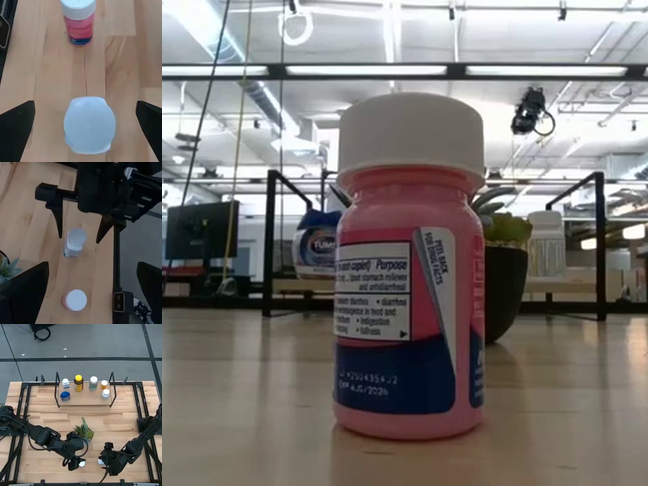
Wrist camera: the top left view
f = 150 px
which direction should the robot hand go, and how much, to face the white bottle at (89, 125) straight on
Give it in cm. right: 0.1 cm and down: 1.3 cm
